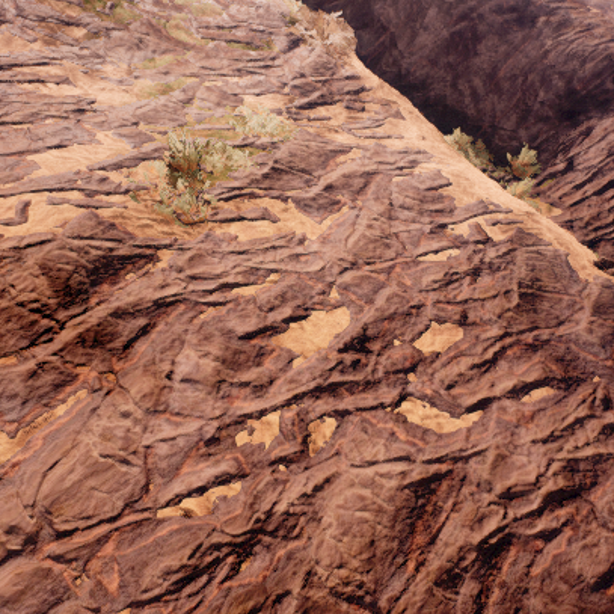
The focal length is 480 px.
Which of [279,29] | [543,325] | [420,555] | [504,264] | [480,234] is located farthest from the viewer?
[279,29]

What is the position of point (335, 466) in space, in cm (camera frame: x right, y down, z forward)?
(21, 116, 358)

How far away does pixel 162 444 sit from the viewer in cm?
339

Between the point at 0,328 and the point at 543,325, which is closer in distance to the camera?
the point at 0,328

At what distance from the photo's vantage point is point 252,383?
382cm

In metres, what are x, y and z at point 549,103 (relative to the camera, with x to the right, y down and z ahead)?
(5.08, -4.28, 9.97)

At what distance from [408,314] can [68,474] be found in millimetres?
3064

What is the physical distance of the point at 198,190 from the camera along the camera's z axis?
5.03 metres

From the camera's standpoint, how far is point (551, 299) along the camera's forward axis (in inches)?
196

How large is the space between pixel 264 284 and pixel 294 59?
513cm

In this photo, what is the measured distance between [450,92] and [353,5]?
289 cm

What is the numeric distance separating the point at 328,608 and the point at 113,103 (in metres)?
5.59

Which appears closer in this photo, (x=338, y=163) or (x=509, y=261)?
(x=509, y=261)

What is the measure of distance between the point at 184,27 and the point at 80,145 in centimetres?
356

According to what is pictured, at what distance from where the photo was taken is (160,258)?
4.32 meters

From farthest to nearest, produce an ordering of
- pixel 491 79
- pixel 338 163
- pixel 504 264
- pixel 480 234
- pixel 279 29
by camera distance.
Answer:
1. pixel 491 79
2. pixel 279 29
3. pixel 338 163
4. pixel 480 234
5. pixel 504 264

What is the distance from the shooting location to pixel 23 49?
225 inches

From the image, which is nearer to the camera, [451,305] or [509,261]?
[451,305]

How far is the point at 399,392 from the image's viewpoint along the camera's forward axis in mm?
4041

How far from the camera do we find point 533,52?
10206mm

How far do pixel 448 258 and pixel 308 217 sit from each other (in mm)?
1586

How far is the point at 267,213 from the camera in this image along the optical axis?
5.09 metres

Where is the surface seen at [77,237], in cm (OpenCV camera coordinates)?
(-201, -61, 418)
